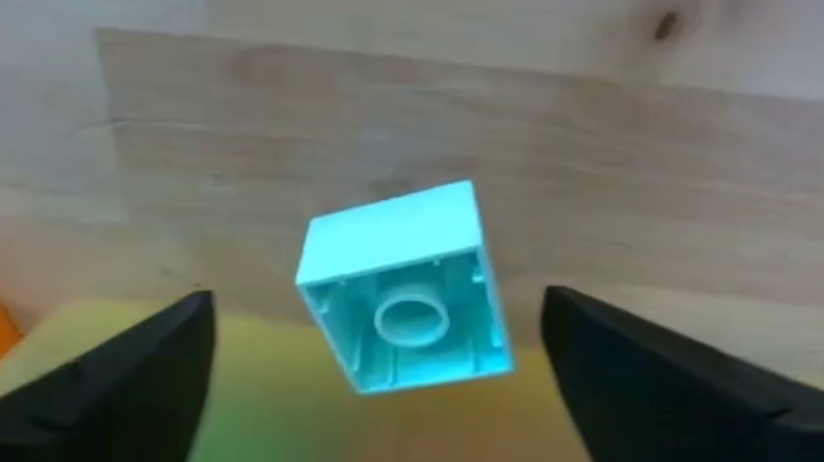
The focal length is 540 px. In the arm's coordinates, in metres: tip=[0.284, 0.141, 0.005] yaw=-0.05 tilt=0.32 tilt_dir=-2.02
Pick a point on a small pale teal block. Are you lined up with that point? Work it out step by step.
Small pale teal block: pixel (403, 305)
Where the gripper would land: (393, 322)
Offset right in the image ≈ 0.001 m
Offset up in the image ≈ 0.010 m
Image right, in the arm's axes = (cos(yaw), sin(yaw)) = (cos(-0.05), sin(-0.05)) = (0.999, -0.050)
Image up, in the arm's axes = (-sin(yaw), cos(yaw)) = (0.050, 0.999)
Move = offset right × image right + offset up × image up = 0.001 × (0.999, -0.050) + 0.010 × (0.050, 0.999) = (0.001, 0.010) m
Target = tip + move = (0.284, 0.141) + (0.001, 0.010) = (0.285, 0.151) m
Distance to move = √(0.001² + 0.010²) = 0.010 m
Lined up (within 0.02 m)? 0.010 < 0.02, so yes
